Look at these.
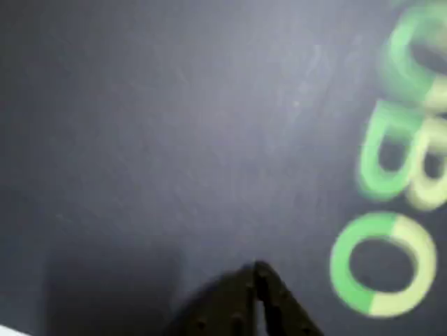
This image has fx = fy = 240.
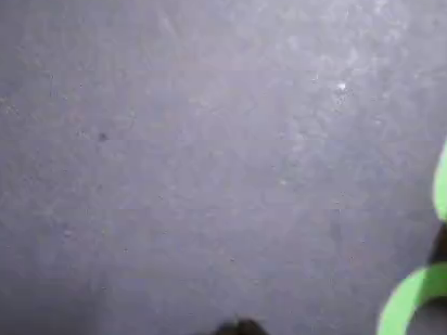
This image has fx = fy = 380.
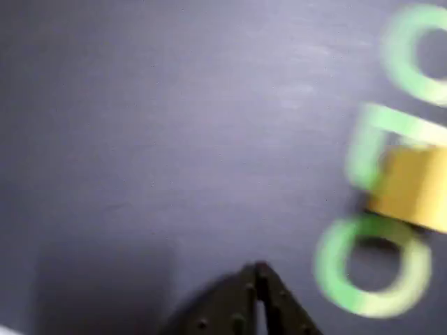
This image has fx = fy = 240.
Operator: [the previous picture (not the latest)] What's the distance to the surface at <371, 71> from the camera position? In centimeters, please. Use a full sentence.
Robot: In camera coordinates, the surface at <371, 71> has a depth of 10.4 centimeters.
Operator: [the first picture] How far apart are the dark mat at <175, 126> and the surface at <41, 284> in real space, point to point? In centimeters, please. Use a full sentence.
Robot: The straight-line distance between the dark mat at <175, 126> and the surface at <41, 284> is 8.5 centimeters.
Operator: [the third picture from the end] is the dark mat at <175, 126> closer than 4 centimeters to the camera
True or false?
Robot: false
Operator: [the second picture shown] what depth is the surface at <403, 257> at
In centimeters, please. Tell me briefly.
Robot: The surface at <403, 257> sits 10.5 centimeters from the camera.
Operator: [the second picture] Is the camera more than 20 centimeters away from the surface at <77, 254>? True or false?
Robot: false
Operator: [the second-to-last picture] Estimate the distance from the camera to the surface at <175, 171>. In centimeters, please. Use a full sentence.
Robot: Relative to the camera, the surface at <175, 171> sits at a depth of 9.7 centimeters.
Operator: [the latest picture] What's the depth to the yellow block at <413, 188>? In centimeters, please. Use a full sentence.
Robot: Looking through the camera, the yellow block at <413, 188> is about 8.2 centimeters away.
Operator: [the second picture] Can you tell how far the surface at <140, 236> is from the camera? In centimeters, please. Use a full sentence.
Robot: Along the camera's viewing axis, the surface at <140, 236> is 9.6 centimeters out.
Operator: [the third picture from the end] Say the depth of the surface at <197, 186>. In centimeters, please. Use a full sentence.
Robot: The surface at <197, 186> lies at roughly 9.7 centimeters from the camera.
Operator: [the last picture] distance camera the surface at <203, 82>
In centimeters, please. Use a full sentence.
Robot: The estimated depth of the surface at <203, 82> from the camera is 9.6 centimeters.
